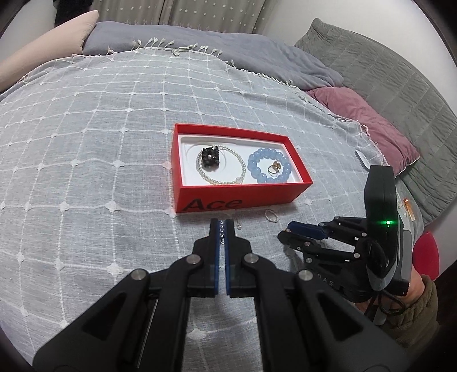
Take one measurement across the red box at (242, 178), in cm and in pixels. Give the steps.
Actual size ≈ 10.7 cm
Endpoints: (239, 128), (244, 207)
Size in the image = sqrt((244 - 239)^2 + (207 - 128)^2) = 79 px
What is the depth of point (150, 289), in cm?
6.1
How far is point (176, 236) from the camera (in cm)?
18.0
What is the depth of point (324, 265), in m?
0.141
